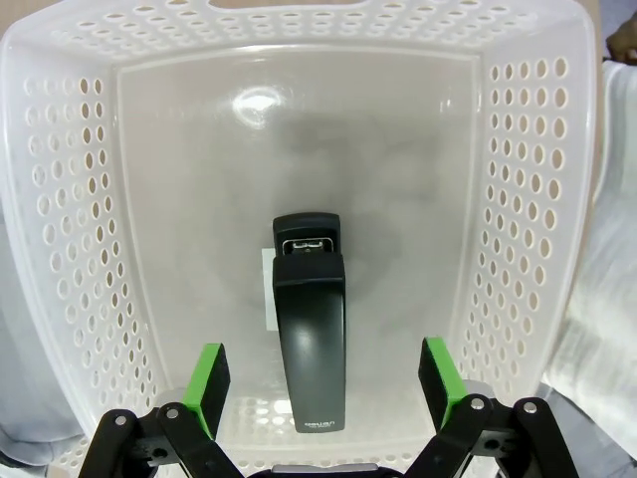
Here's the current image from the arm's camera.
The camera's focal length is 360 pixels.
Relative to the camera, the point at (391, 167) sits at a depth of 17.1 centimetres.
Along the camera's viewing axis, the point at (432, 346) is 12.2 centimetres out.
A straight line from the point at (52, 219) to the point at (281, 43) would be 12.7 centimetres long.
